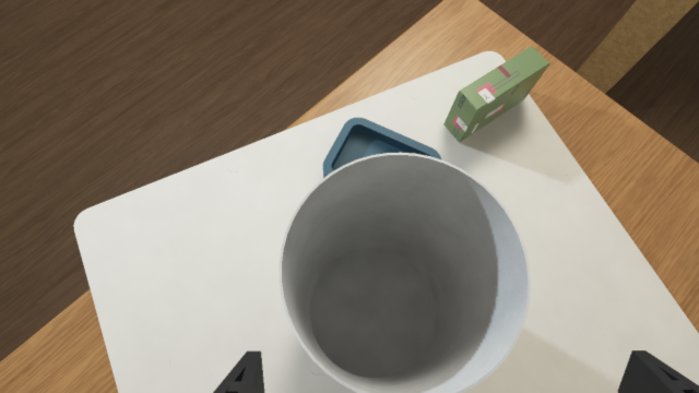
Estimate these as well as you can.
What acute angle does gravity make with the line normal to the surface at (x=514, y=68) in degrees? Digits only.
0
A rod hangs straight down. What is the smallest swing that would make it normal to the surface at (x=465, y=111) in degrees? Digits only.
90
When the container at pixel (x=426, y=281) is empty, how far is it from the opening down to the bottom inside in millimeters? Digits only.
166
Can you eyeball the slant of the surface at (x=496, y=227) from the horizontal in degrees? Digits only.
90
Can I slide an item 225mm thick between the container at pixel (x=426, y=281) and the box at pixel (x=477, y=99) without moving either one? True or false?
false
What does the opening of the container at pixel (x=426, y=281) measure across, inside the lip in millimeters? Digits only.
100
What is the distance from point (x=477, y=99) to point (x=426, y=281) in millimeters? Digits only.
147
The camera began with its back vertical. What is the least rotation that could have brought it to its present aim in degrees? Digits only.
70
